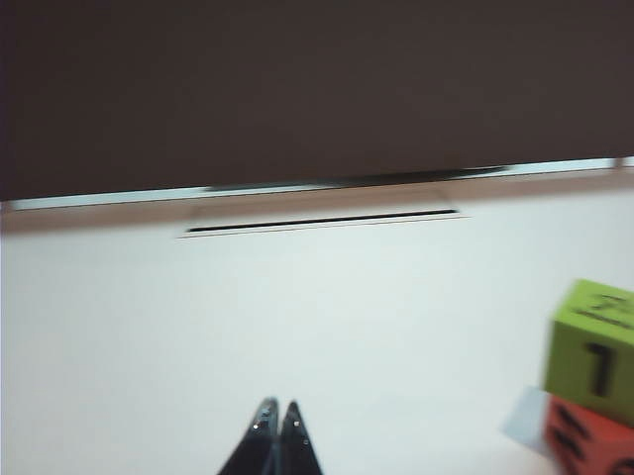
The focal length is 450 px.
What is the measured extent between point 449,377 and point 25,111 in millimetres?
678

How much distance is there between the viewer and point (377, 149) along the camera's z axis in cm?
71.1

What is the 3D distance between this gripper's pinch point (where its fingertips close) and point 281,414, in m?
0.242

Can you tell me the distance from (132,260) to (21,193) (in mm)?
305

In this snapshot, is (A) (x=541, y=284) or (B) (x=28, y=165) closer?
(A) (x=541, y=284)

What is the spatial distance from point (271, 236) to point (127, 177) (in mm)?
282

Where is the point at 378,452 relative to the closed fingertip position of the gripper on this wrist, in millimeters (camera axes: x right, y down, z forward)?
(43, 98, 192)

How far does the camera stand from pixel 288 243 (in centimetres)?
57.0

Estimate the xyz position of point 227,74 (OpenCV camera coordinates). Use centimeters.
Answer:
(-14.1, -23.6, 64.7)

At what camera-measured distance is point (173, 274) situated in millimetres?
515

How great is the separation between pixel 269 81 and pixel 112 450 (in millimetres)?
516

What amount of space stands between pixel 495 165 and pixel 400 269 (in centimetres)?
34.4

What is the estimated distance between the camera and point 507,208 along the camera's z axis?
0.636m

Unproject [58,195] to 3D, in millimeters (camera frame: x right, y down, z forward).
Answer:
(-422, -69, 716)

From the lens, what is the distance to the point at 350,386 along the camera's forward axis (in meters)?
0.340

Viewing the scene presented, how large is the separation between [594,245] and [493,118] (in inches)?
10.58

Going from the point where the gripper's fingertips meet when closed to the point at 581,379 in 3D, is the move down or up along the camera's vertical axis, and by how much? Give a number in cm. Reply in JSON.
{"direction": "down", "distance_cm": 3.6}

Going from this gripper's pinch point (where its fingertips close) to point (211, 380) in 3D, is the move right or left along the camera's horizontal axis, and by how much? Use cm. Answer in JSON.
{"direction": "left", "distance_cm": 8.0}

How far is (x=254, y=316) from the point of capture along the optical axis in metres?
0.430

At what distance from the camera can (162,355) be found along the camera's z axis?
386mm

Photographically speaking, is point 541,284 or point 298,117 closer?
point 541,284

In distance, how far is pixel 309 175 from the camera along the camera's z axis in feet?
2.376

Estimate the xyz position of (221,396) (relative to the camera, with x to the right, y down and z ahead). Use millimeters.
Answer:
(-78, 119, 339)

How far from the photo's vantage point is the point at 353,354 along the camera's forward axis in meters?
0.372

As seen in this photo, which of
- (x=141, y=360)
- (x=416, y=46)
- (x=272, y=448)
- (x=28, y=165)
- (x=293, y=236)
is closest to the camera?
(x=272, y=448)

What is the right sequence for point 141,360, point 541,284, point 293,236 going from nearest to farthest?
point 141,360 < point 541,284 < point 293,236

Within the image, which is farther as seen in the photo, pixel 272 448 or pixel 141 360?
pixel 141 360
